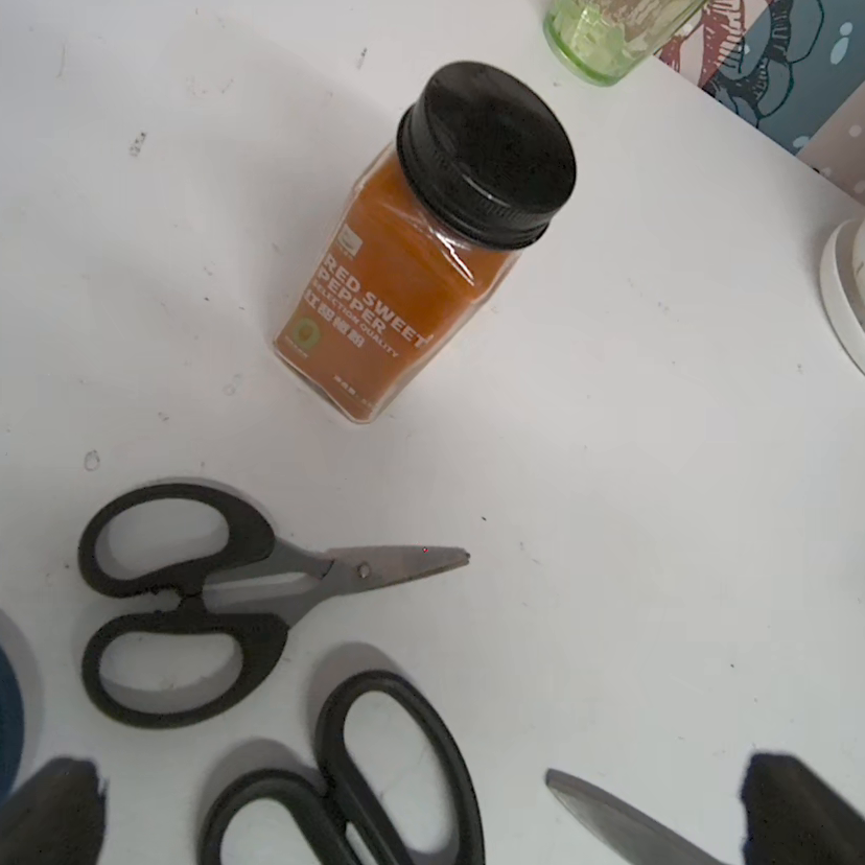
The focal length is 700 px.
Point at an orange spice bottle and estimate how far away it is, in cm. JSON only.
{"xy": [461, 192], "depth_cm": 15.9}
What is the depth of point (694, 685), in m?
0.26
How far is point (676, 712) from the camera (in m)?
0.25
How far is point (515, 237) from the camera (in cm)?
17.0
